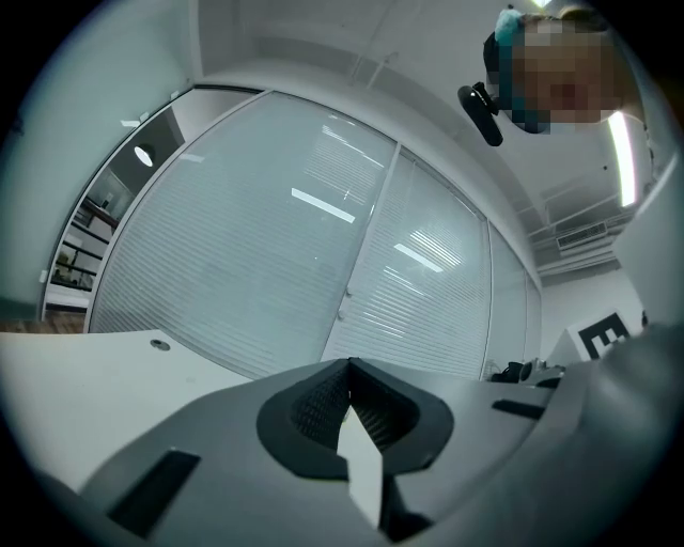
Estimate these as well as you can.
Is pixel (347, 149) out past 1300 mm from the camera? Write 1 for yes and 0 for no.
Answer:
0
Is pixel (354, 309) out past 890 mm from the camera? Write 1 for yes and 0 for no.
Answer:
0
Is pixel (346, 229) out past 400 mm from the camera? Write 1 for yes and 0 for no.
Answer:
1
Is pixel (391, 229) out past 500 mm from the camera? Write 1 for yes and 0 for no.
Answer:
1
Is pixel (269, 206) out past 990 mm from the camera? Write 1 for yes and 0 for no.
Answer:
0
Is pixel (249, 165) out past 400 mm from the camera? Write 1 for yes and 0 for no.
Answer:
1
